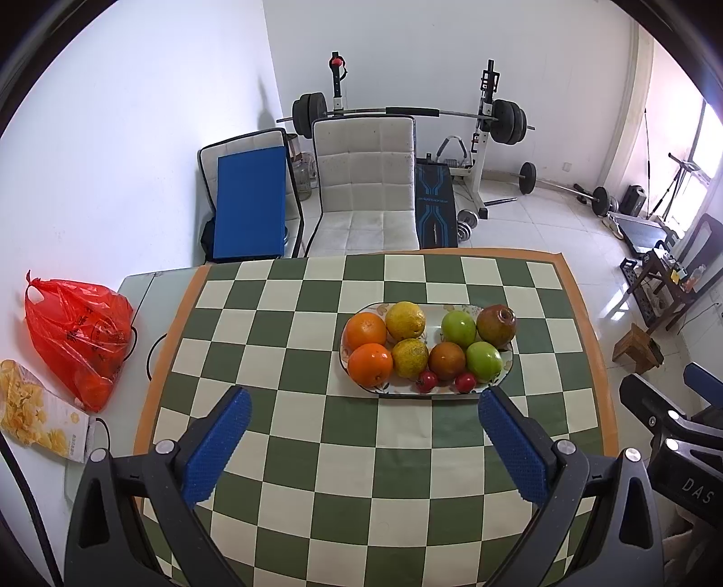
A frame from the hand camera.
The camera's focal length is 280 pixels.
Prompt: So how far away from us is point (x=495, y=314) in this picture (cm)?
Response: About 37.6cm.

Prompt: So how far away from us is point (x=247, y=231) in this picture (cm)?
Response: About 95.9cm.

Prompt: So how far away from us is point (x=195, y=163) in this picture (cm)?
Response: About 89.7cm.

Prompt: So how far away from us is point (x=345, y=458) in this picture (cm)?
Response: About 34.7cm.

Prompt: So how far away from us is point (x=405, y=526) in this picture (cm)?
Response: About 28.3cm.

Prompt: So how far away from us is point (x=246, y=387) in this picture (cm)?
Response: About 41.4cm.

